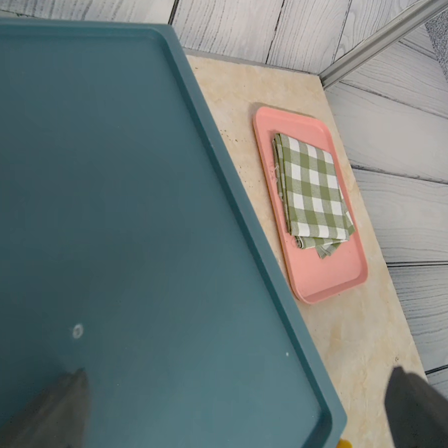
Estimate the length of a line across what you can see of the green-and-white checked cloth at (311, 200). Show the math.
Real span ≈ 19.6 cm
Endpoints: (292, 138), (329, 254)
Span in the image = √((329 − 292)² + (254 − 138)²) = 122 px
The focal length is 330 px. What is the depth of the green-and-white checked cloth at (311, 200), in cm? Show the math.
Depth = focal length × real span / span in the image = 330 × 19.6 / 122 = 53.0 cm
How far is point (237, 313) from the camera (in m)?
0.146
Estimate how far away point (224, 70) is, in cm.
54.1
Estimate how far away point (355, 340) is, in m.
0.558
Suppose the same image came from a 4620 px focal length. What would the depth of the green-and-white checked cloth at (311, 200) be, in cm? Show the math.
Depth = focal length × real span / span in the image = 4620 × 19.6 / 122 = 742.2 cm
